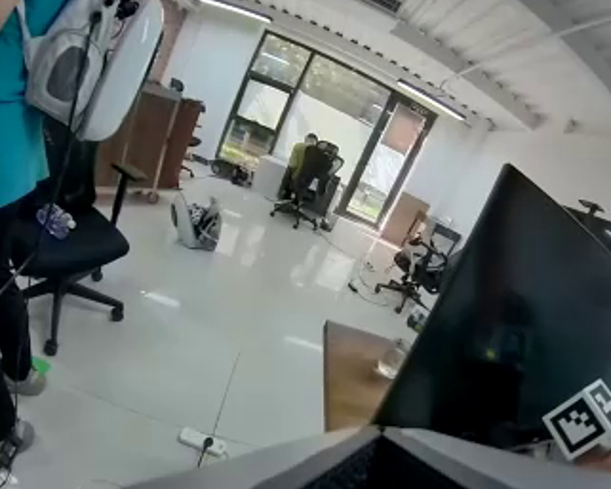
Query: Give the 3D distance separating the monitor at (x=537, y=309) and the surface at (x=533, y=56). (in cm) Write numbers in words.
Result: three hundred twenty-two centimetres
Query: What depth does the camera see the surface at (x=166, y=236) at? (in cm) Write numbers in words.
Result: two hundred thirty-two centimetres
Query: Would the monitor at (x=537, y=309) be more than 50 centimetres from the camera in this shot? Write 1 for yes and 0 for no.
Result: 0
Query: Along the viewing direction, how far away is the surface at (x=353, y=280)? (in cm) Write numbers in words.
Result: two hundred eighty-seven centimetres
Query: Estimate the camera's range to the surface at (x=214, y=286). (in cm) Write numbers in words.
Result: one hundred ninety-five centimetres
Query: Range to the surface at (x=568, y=333)? (in cm) Write numbers in words.
Result: twenty-seven centimetres
Query: Calculate the distance from the surface at (x=181, y=117) to the surface at (x=353, y=280). (in cm) Write numbers in words.
Result: two hundred twenty-one centimetres
